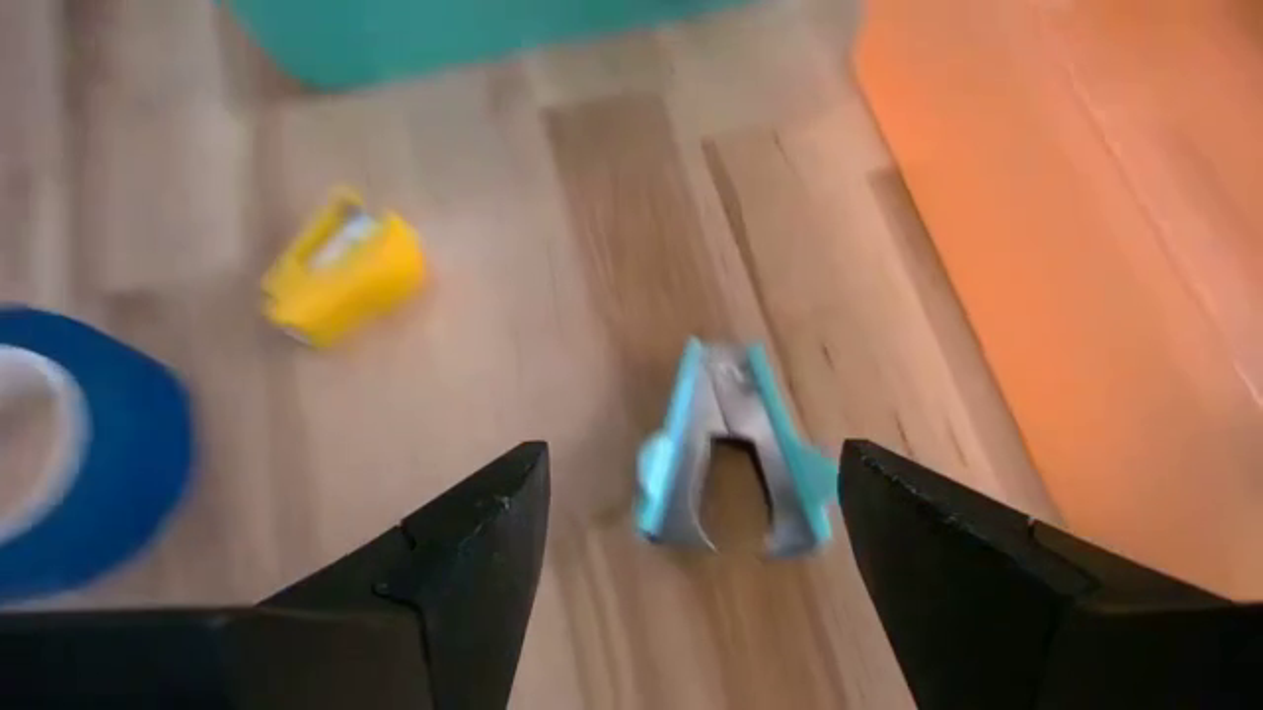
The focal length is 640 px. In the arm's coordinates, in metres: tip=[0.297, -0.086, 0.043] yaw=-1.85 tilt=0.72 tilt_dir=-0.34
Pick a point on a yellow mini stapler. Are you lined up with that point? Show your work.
Yellow mini stapler: pixel (348, 269)
Where the gripper would land, going straight down: (681, 496)
Error right in the image ≈ -0.081 m
Error up in the image ≈ 0.054 m
Image right, in the arm's axes = (cos(yaw), sin(yaw)) = (cos(-1.85), sin(-1.85)) = (-0.276, -0.961)
Image up, in the arm's axes = (-sin(yaw), cos(yaw)) = (0.961, -0.276)
Move = error right · image right + error up · image up = -0.081 · (-0.276, -0.961) + 0.054 · (0.961, -0.276) = (0.074, 0.063) m
Target = tip + move = (0.297, -0.086) + (0.074, 0.063) = (0.371, -0.023) m
Length of the move = √(0.074² + 0.063²) = 0.097 m
Lined up (within 0.02 m)? 0.097 ≥ 0.02, so no
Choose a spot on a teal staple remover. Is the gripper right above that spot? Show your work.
Teal staple remover: pixel (725, 401)
Where the gripper would land, going straight down: (681, 496)
Error right in the image ≈ 0.013 m
Error up in the image ≈ 0.024 m
Image right, in the arm's axes = (cos(yaw), sin(yaw)) = (cos(-1.85), sin(-1.85)) = (-0.276, -0.961)
Image up, in the arm's axes = (-sin(yaw), cos(yaw)) = (0.961, -0.276)
Move = error right · image right + error up · image up = 0.013 · (-0.276, -0.961) + 0.024 · (0.961, -0.276) = (0.019, -0.019) m
Target = tip + move = (0.297, -0.086) + (0.019, -0.019) = (0.316, -0.105) m
Length of the move = √(0.019² + (-0.019)²) = 0.027 m
Lined up (within 0.02 m)? 0.027 ≥ 0.02, so no
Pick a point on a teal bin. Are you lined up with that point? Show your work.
Teal bin: pixel (344, 42)
Where the gripper would land, going straight down: (681, 496)
Error right in the image ≈ -0.093 m
Error up in the image ≈ 0.124 m
Image right, in the arm's axes = (cos(yaw), sin(yaw)) = (cos(-1.85), sin(-1.85)) = (-0.276, -0.961)
Image up, in the arm's axes = (-sin(yaw), cos(yaw)) = (0.961, -0.276)
Move = error right · image right + error up · image up = -0.093 · (-0.276, -0.961) + 0.124 · (0.961, -0.276) = (0.145, 0.055) m
Target = tip + move = (0.297, -0.086) + (0.145, 0.055) = (0.442, -0.031) m
Length of the move = √(0.145² + 0.055²) = 0.155 m
Lined up (within 0.02 m)? 0.155 ≥ 0.02, so no
